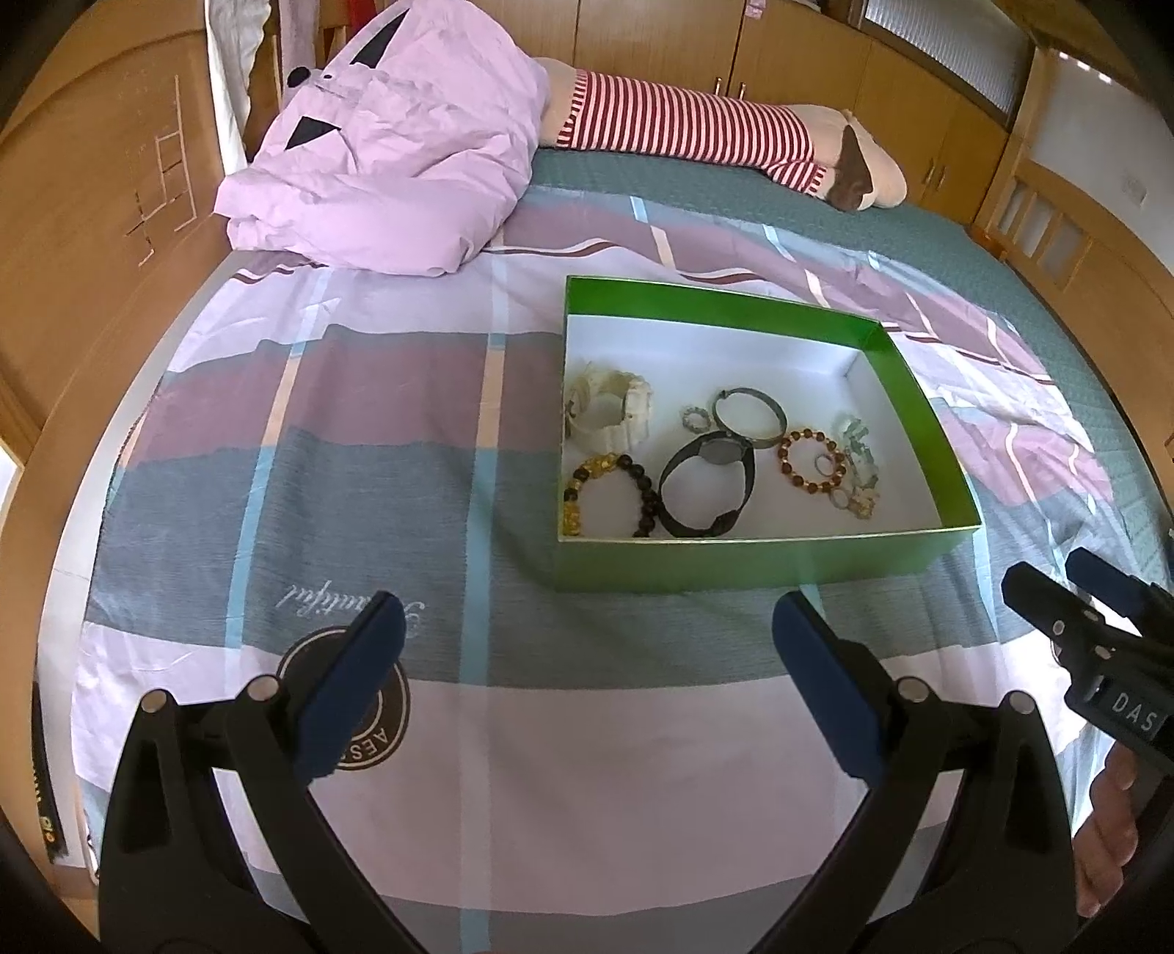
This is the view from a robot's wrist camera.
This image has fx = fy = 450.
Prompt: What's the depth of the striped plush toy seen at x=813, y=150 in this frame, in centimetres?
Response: Somewhere near 67.9 cm.

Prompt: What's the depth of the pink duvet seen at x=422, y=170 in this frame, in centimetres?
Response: Somewhere near 41.3 cm.

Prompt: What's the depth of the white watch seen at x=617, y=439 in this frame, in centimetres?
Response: Somewhere near 28.5 cm.

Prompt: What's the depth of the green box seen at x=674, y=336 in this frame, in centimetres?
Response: Somewhere near 34.4 cm.

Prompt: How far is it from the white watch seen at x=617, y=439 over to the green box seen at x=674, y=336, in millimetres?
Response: Close to 116 mm.

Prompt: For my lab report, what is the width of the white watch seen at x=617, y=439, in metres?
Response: It measures about 0.058 m.

